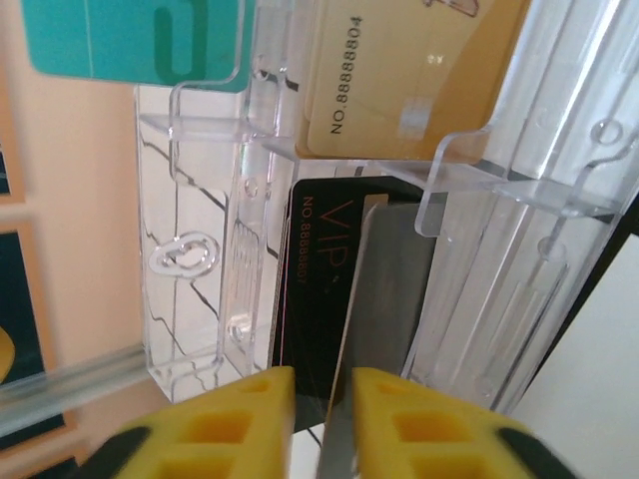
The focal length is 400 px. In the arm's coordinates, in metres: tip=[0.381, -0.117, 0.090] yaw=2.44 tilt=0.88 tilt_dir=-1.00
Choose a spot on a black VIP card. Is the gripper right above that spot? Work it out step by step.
Black VIP card: pixel (315, 289)
Where the gripper would land: (489, 300)
Gap right in the image ≈ -0.009 m
Gap up in the image ≈ 0.020 m
Image right, in the arm's axes = (cos(yaw), sin(yaw)) = (cos(2.44), sin(2.44)) = (-0.764, 0.645)
Image up, in the arm's axes = (-sin(yaw), cos(yaw)) = (-0.645, -0.764)
Move = gap right × image right + gap up × image up = -0.009 × (-0.764, 0.645) + 0.020 × (-0.645, -0.764) = (-0.006, -0.021) m
Goal = tip + move = (0.381, -0.117) + (-0.006, -0.021) = (0.375, -0.138) m
Length of the move = √((-0.006)² + (-0.021)²) = 0.022 m
Lined up (within 0.02 m)? 0.022 ≥ 0.02, so no
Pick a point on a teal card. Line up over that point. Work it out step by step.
Teal card: pixel (121, 41)
Where the gripper would land: (489, 300)
Gap right in the image ≈ -0.058 m
Gap up in the image ≈ 0.082 m
Image right, in the arm's axes = (cos(yaw), sin(yaw)) = (cos(2.44), sin(2.44)) = (-0.764, 0.645)
Image up, in the arm's axes = (-sin(yaw), cos(yaw)) = (-0.645, -0.764)
Move = gap right × image right + gap up × image up = -0.058 × (-0.764, 0.645) + 0.082 × (-0.645, -0.764) = (-0.009, -0.100) m
Goal = tip + move = (0.381, -0.117) + (-0.009, -0.100) = (0.372, -0.217) m
Length of the move = √((-0.009)² + (-0.100)²) = 0.100 m
Lined up to begin with (within 0.02 m)? 0.100 ≥ 0.02, so no
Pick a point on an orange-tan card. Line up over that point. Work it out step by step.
Orange-tan card: pixel (399, 81)
Where the gripper would land: (489, 300)
Gap right in the image ≈ -0.004 m
Gap up in the image ≈ 0.071 m
Image right, in the arm's axes = (cos(yaw), sin(yaw)) = (cos(2.44), sin(2.44)) = (-0.764, 0.645)
Image up, in the arm's axes = (-sin(yaw), cos(yaw)) = (-0.645, -0.764)
Move = gap right × image right + gap up × image up = -0.004 × (-0.764, 0.645) + 0.071 × (-0.645, -0.764) = (-0.043, -0.057) m
Goal = tip + move = (0.381, -0.117) + (-0.043, -0.057) = (0.338, -0.174) m
Length of the move = √((-0.043)² + (-0.057)²) = 0.071 m
Lined up to begin with (within 0.02 m)? 0.071 ≥ 0.02, so no
